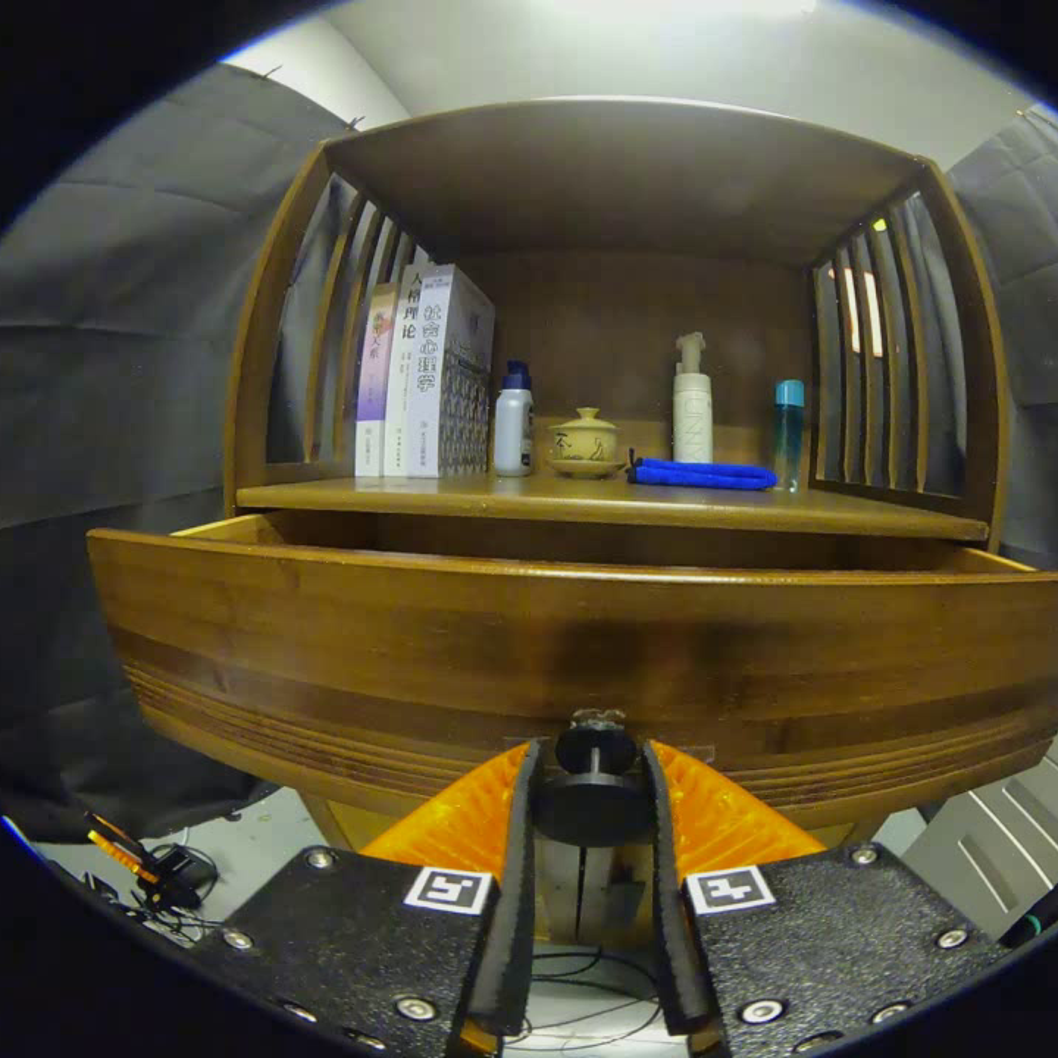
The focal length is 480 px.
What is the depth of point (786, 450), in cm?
49.7
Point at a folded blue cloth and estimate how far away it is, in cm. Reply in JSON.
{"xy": [703, 475], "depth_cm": 44.1}
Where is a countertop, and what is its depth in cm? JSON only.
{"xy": [607, 504], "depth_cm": 27.1}
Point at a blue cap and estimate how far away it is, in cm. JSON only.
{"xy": [513, 422], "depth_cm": 47.7}
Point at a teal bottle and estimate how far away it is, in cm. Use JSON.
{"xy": [789, 431], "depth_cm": 49.1}
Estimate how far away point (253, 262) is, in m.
0.66
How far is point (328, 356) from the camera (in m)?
0.36
